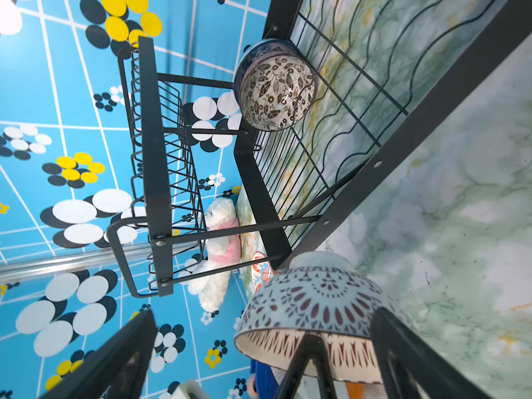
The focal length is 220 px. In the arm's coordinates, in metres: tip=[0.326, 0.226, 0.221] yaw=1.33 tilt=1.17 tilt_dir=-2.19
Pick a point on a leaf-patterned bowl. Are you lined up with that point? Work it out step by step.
Leaf-patterned bowl: pixel (273, 85)
Where the gripper would land if lowered straight down: (358, 292)
Offset right in the image: about -0.212 m
Offset up in the image: about 0.169 m
Image right, in the arm's axes = (cos(yaw), sin(yaw)) = (cos(1.33), sin(1.33)) = (0.238, 0.971)
Image up, in the arm's axes = (-sin(yaw), cos(yaw)) = (-0.971, 0.238)
Move = offset right * image right + offset up * image up = -0.212 * (0.238, 0.971) + 0.169 * (-0.971, 0.238) = (-0.215, -0.166) m
Goal = tip + move = (0.326, 0.226) + (-0.215, -0.166) = (0.111, 0.060) m
Length of the move = sqrt((-0.215)^2 + (-0.166)^2) = 0.272 m
Lined up (within 0.02 m)? 0.272 >= 0.02, so no
